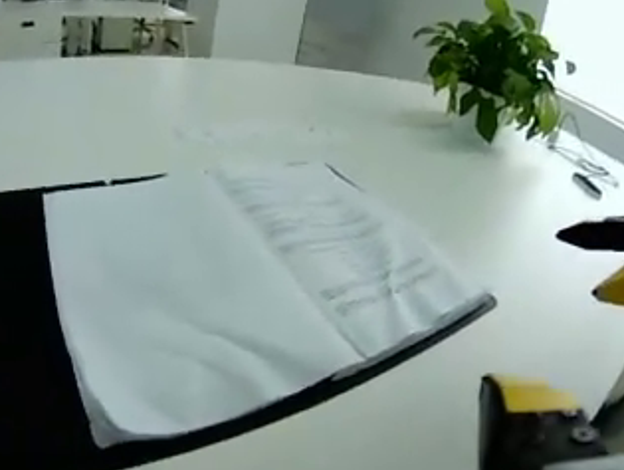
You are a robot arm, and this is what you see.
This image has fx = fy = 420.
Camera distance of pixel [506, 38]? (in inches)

Roughly 33.7 in.

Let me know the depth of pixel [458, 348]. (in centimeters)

Around 33.8 cm.

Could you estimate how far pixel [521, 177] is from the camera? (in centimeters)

The camera is 81.5 cm from pixel [521, 177].

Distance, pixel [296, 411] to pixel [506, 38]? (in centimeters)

About 96.6 cm.

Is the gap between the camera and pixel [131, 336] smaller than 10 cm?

no

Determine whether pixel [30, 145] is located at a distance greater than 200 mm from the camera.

yes

